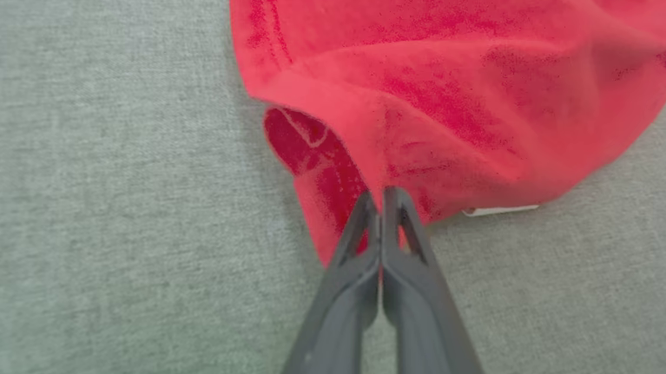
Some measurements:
How far does pixel [507, 15] sit from the red shirt seen at [462, 32] (cm)?
Answer:
1.6 centimeters.
Looking at this photo, what's the depth of pixel [50, 95] (cm)?
Answer:
15.1 centimeters.
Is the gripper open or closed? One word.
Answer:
Closed
Kindly provide the distance between pixel [636, 62] and pixel [463, 36]. Report lengths in cm.
Answer:
9.3 centimeters.
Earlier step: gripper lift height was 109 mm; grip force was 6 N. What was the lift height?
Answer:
109 mm
Distance from camera: which is greater, the red shirt seen at [462, 32] or pixel [636, 62]?
Answer:
Pixel [636, 62].
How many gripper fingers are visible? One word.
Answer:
Two
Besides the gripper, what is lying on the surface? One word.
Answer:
Cloth
